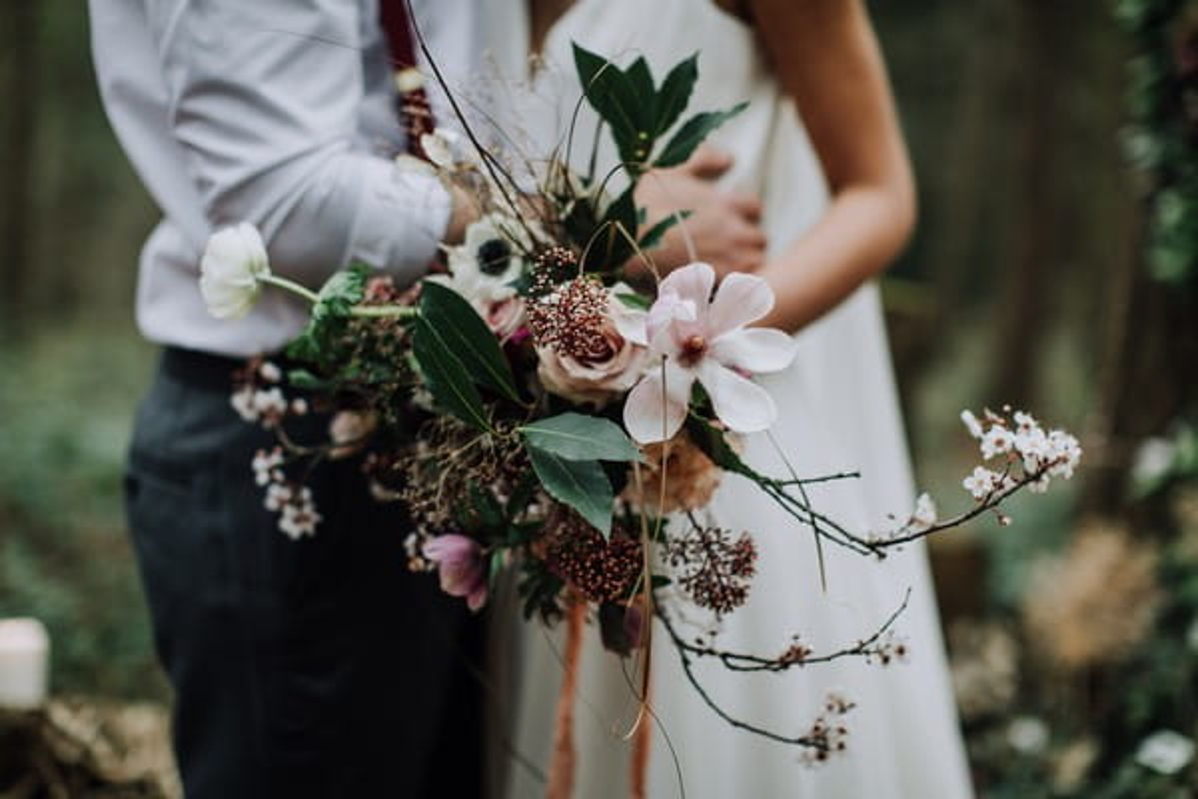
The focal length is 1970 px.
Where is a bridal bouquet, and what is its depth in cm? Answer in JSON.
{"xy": [568, 390], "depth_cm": 132.3}
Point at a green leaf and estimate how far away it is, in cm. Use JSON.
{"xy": [582, 438], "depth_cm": 126.8}
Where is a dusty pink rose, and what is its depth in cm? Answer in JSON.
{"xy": [599, 362], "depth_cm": 130.3}
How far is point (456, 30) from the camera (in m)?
1.65
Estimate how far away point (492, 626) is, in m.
1.80
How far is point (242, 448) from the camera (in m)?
1.63
